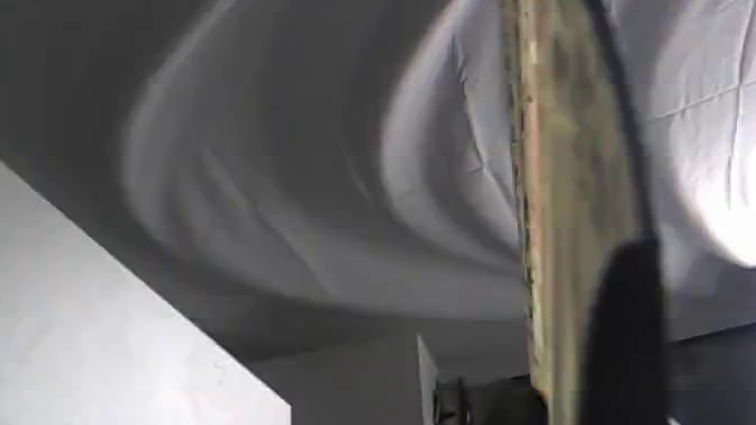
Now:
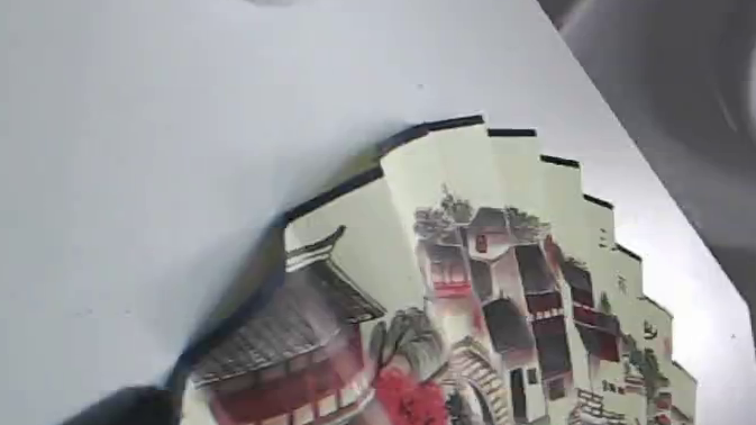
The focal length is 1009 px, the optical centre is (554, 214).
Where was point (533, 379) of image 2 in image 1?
out of view
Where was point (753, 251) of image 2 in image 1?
[389, 308]
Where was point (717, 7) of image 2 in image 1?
[336, 60]
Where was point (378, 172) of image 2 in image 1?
out of view
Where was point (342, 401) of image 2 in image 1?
out of view
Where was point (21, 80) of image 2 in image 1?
out of view
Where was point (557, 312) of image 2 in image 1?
out of view
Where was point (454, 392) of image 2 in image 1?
out of view
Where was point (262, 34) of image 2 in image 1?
out of view
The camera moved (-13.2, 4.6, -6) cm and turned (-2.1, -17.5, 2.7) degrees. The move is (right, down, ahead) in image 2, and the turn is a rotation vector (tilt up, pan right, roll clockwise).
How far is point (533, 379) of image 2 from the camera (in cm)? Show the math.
Match in image 1: out of view, so can't triangulate
Depth by eye ≈ 40.7 cm
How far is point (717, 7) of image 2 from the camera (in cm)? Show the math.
Match in image 1: (336, 60)
Lens distortion: small
With the camera's turn undone = (336, 60) rotated by (2.1, 17.5, -2.7) degrees = (640, 28)
Disparity in x = 640 - 717 = -77 px
Pixels from centre = 640 - 554 = 86 px
Depth = (focal length · move right - pixels from centre · move ahead) / disparity = (1009 · (-13.2) - 86 · (-6)) / (-77) = (-13318.8 - (-516)) / (-77) = -12802.8 / (-77) = 166.3 cm
